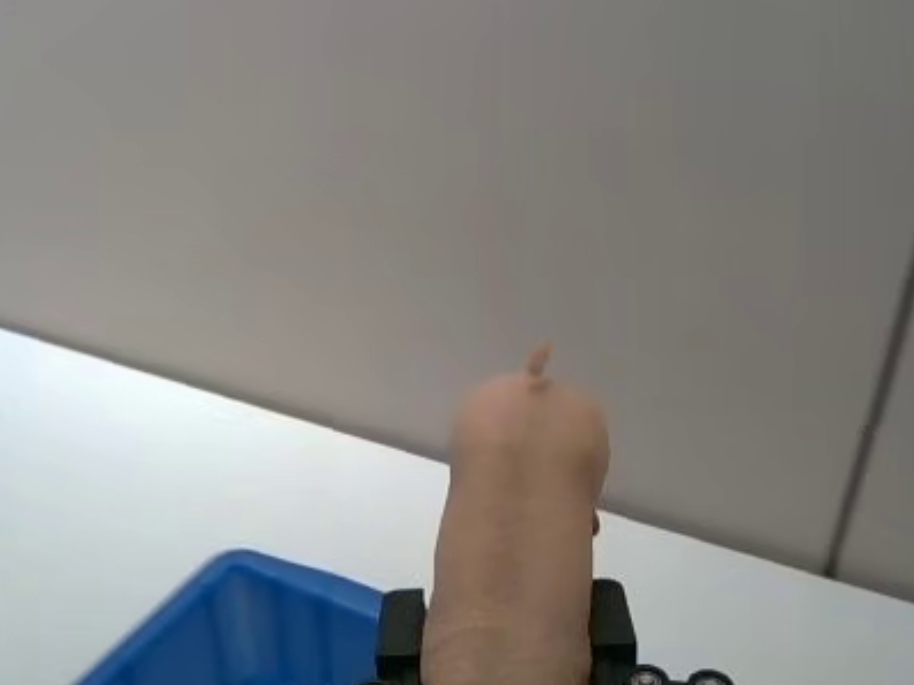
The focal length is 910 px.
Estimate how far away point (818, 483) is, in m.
0.477
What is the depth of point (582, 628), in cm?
15.1
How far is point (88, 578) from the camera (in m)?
0.477
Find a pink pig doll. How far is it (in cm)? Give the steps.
Location: (524, 573)
Edge pixels: (434, 568), (588, 605)
Size in the image = √((588 - 434)² + (605 - 568)²) = 158 px
Physical size ≈ 2.7 cm
Distance = focal length · physical size / size in the image = 910 · 2.7 / 158 = 15.6 cm
